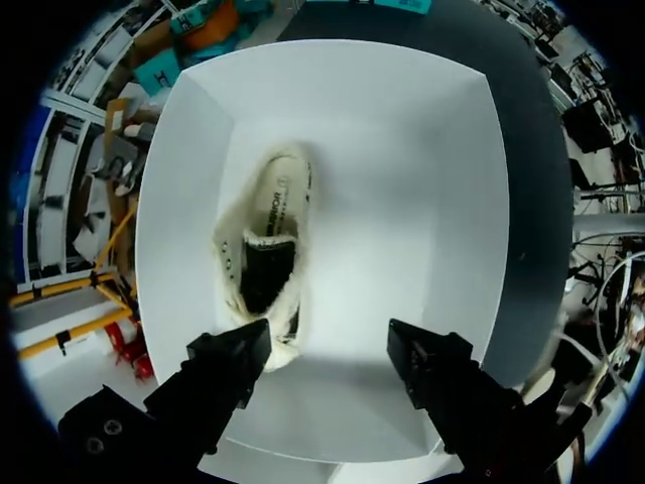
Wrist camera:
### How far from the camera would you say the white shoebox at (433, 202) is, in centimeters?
In this image, the depth of the white shoebox at (433, 202) is roughly 24.8 centimeters.

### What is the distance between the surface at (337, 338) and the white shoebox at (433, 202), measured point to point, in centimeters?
As the crow flies, the surface at (337, 338) to the white shoebox at (433, 202) is 21.7 centimeters.

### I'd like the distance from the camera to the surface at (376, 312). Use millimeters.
The estimated depth of the surface at (376, 312) from the camera is 260 millimeters.

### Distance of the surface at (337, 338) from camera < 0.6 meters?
Yes

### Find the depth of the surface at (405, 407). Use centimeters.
In this image, the depth of the surface at (405, 407) is roughly 20.3 centimeters.

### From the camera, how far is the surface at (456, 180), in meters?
Relative to the camera, the surface at (456, 180) sits at a depth of 0.194 meters.

